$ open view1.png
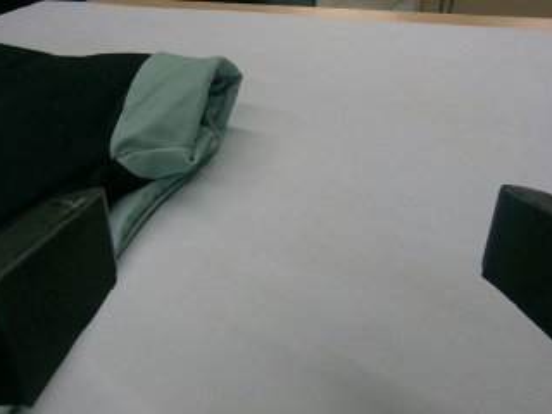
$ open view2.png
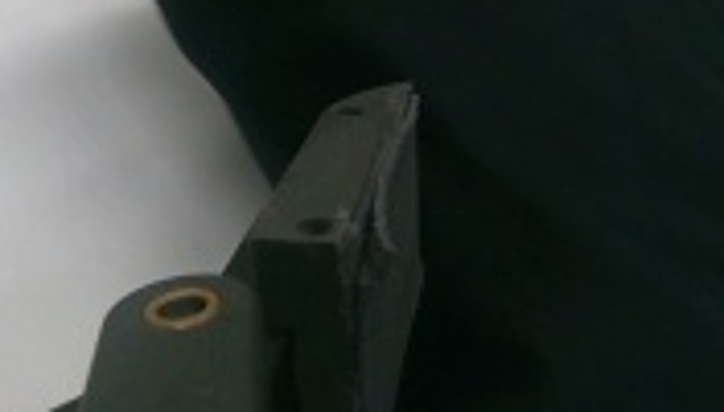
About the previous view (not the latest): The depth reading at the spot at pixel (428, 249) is 0.171 meters.
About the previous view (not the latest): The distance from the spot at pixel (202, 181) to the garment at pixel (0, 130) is 0.119 meters.
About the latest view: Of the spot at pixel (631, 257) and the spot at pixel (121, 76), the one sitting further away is the spot at pixel (121, 76).
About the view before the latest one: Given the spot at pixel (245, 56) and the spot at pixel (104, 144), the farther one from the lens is the spot at pixel (245, 56).
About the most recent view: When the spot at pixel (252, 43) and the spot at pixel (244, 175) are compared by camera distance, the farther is the spot at pixel (244, 175).
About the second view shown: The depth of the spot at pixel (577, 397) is 0.163 meters.
